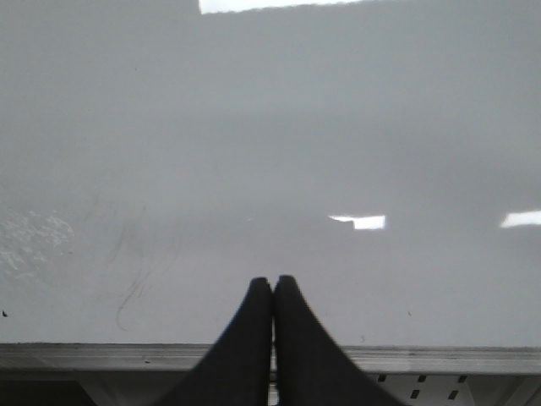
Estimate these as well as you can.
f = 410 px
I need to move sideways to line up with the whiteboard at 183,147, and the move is 6 centimeters left.
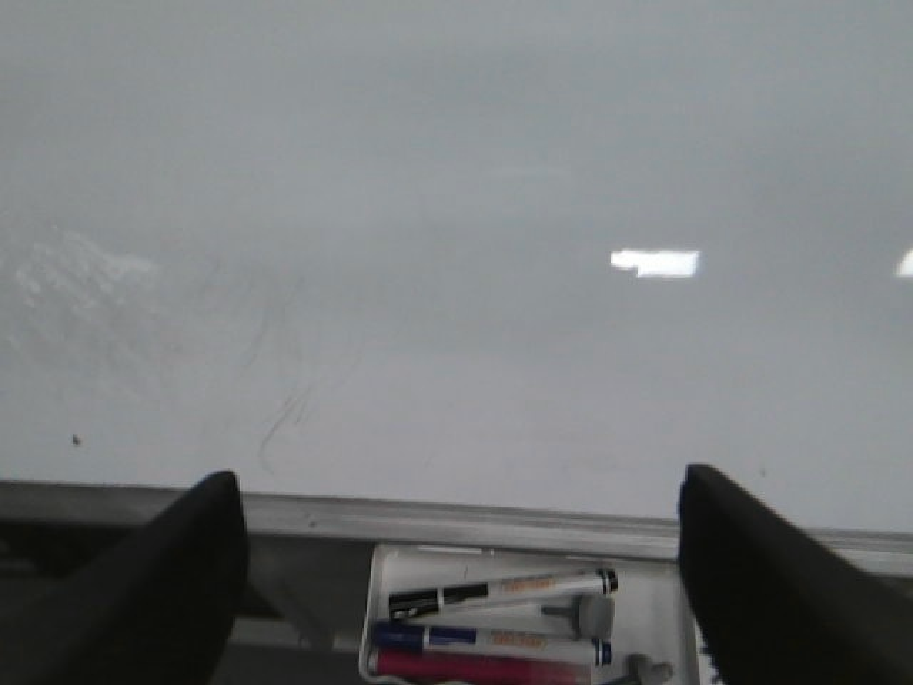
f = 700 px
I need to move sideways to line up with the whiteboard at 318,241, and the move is 6 centimeters left.
